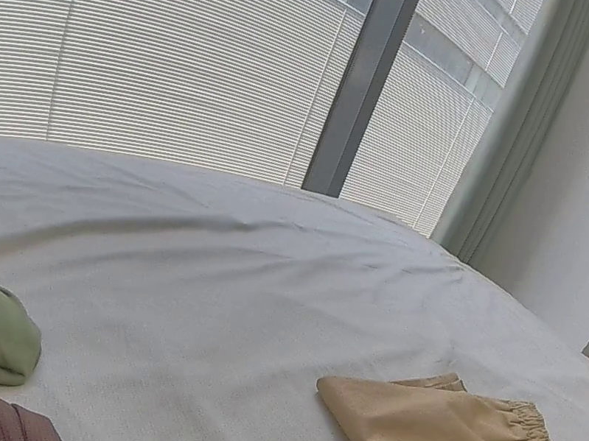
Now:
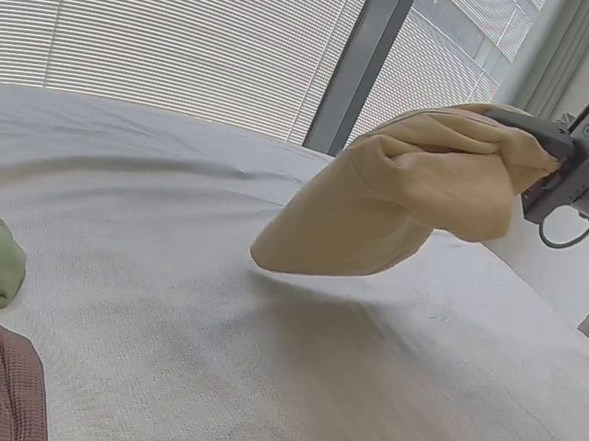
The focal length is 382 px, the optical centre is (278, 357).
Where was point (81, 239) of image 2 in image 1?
[92, 309]
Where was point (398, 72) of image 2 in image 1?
[392, 104]
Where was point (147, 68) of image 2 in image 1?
[148, 119]
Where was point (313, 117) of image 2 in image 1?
[312, 154]
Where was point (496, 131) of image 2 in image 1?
moved
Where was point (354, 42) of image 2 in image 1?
[347, 83]
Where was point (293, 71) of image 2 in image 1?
[289, 115]
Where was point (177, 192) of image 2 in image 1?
[182, 252]
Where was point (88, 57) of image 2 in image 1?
[90, 109]
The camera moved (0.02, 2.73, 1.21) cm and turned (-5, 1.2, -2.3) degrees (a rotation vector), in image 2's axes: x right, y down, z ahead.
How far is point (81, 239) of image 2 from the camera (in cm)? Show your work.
In image 1: (92, 309)
Lens distortion: too large to triangulate
Depth by eye ≈ 32.7 cm
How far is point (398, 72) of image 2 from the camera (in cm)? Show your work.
In image 1: (392, 104)
Lens distortion: too large to triangulate
Depth by eye ≈ 125.1 cm
